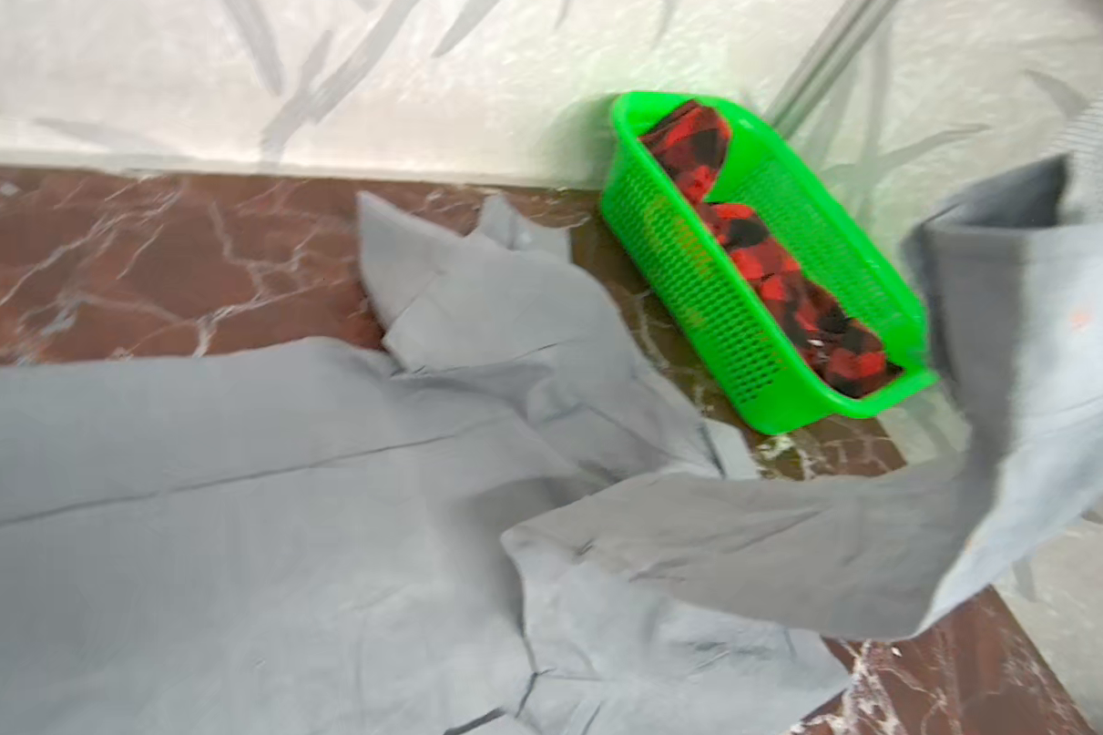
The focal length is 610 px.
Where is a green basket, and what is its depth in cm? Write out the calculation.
Location: (782, 397)
Endpoints: (643, 92), (870, 416)
Size in pixels = √((870 − 643)² + (416 − 92)²) = 396 px
True size ≈ 37.8 cm
Distance = focal length × true size ÷ size in pixels = 610 × 37.8 ÷ 396 = 58.2 cm
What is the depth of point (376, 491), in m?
0.402
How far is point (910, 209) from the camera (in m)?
0.688
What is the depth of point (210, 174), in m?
0.478
